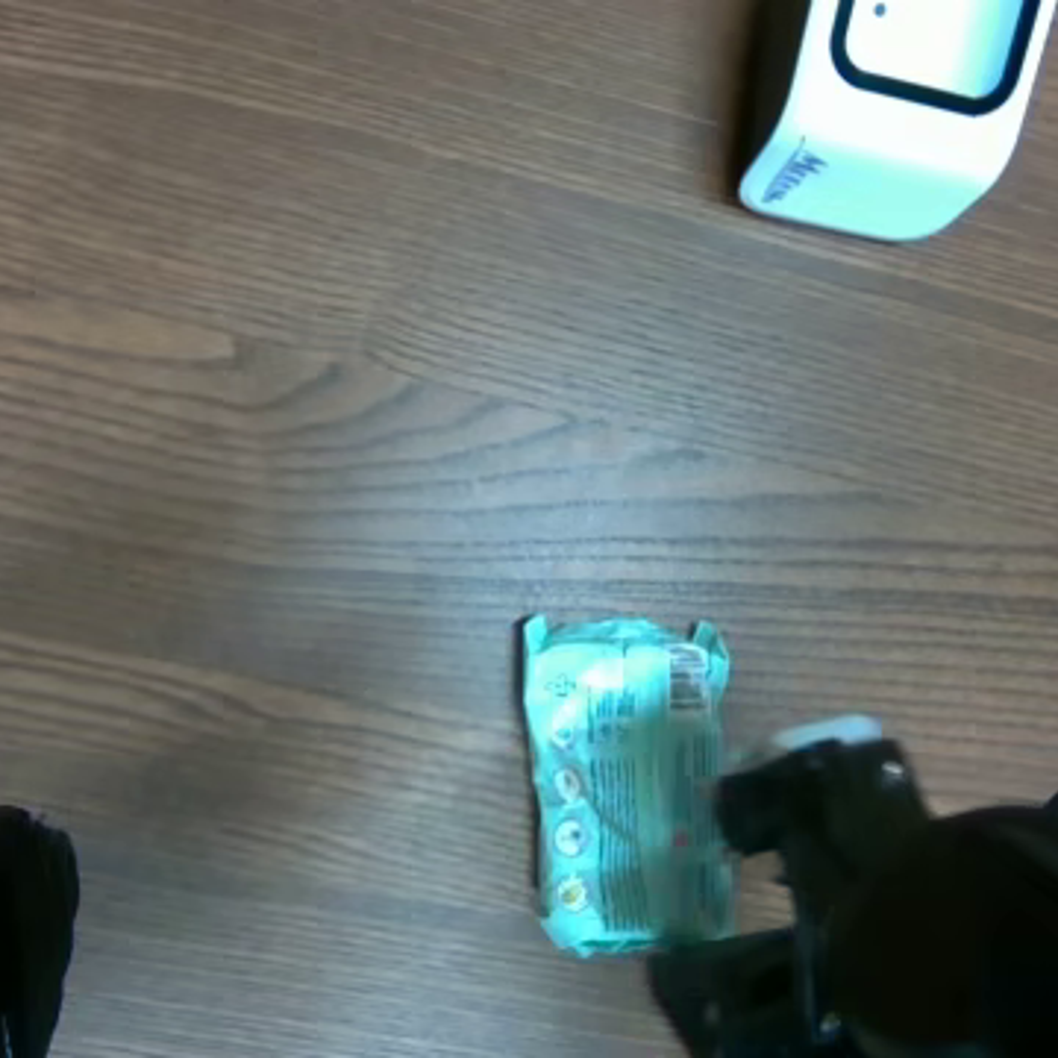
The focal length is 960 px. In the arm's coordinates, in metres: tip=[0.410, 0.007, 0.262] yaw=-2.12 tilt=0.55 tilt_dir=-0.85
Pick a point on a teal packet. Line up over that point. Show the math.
Teal packet: at (627, 680)
Spot straight below the gripper: (376, 671)
Error right in the picture ≈ 0.095 m
Error up in the picture ≈ -0.003 m
Picture right, in the arm's axes = (cos(yaw), sin(yaw)) = (cos(-2.12), sin(-2.12)) = (-0.522, -0.853)
Picture up, in the arm's axes = (-sin(yaw), cos(yaw)) = (0.853, -0.522)
Move = error right × picture right + error up × picture up = 0.095 × (-0.522, -0.853) + (-0.003) × (0.853, -0.522) = (-0.052, -0.079) m
Target = tip + move = (0.410, 0.007) + (-0.052, -0.079) = (0.358, -0.072) m
Length of the move = √((-0.052)² + (-0.079)²) = 0.095 m
Lined up before the move (within 0.02 m)? 0.095 ≥ 0.02, so no
